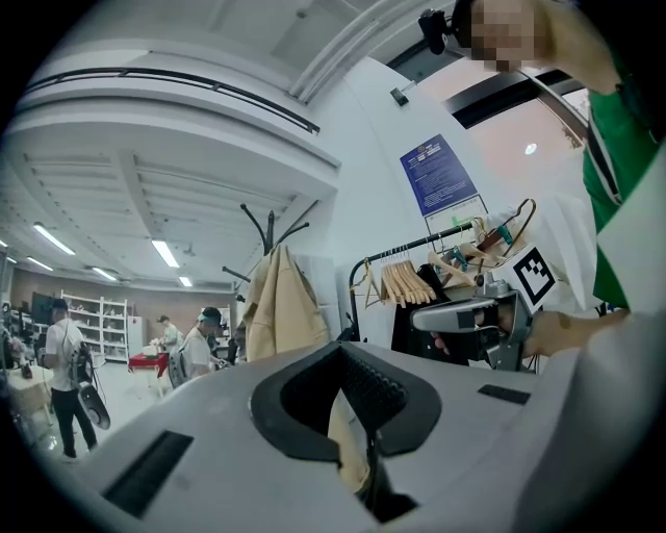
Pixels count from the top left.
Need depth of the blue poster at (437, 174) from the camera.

About 69.0 cm

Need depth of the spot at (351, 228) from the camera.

About 119.4 cm

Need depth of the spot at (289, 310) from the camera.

About 35.4 cm

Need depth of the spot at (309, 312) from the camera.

About 38.9 cm

